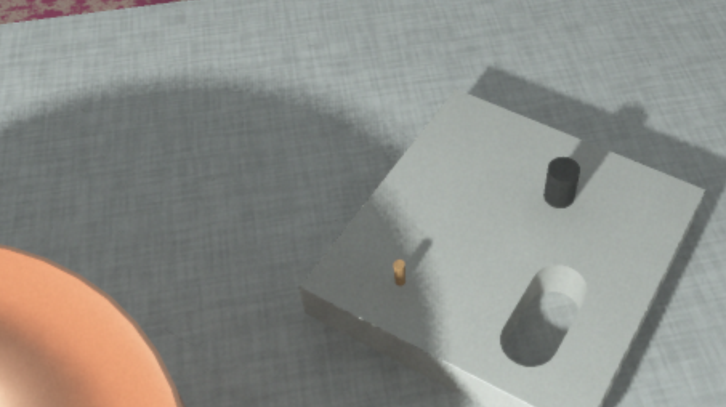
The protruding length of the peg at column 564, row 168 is 23 mm.
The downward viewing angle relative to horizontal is 52 degrees.
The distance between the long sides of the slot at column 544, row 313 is 29 mm.
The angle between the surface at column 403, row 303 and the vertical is 90 degrees.
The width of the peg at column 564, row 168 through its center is 17 mm.
